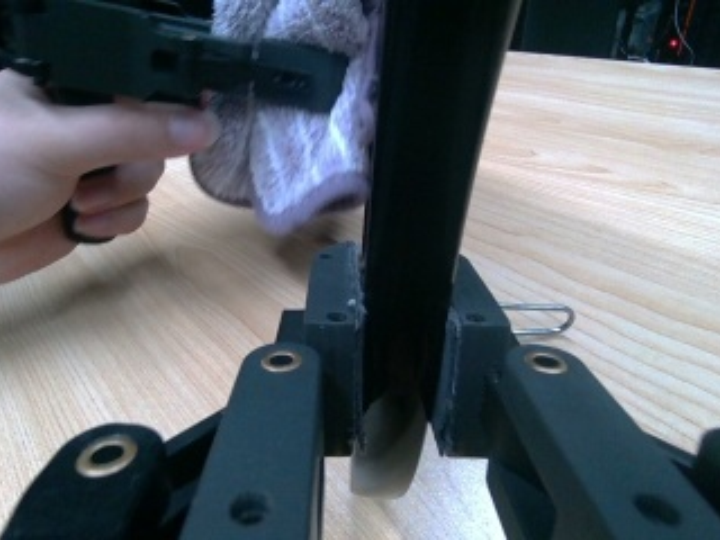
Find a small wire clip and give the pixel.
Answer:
[538,318]

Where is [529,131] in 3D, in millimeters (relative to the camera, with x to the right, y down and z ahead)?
(127, -104, 369)

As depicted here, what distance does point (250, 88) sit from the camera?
198 mm

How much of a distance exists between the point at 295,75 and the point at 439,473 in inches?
6.18

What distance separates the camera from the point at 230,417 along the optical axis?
6.0 centimetres

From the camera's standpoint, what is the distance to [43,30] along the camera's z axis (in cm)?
16.4

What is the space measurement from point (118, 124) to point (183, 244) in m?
0.12

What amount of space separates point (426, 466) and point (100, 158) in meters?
0.17

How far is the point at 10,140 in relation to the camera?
175 mm

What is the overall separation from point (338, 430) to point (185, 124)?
15.3 cm

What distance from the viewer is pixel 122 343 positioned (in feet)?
0.74

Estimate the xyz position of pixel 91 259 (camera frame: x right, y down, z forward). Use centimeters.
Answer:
(-16.3, -0.6, 29.1)

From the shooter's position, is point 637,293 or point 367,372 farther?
point 637,293

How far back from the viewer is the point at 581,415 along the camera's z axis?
0.06m

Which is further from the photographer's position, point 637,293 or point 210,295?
point 210,295

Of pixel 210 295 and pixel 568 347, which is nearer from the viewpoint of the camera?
pixel 568 347

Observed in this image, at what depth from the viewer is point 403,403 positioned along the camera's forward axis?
87 mm

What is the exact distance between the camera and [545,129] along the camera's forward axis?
37.1 centimetres

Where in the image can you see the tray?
[433,169]
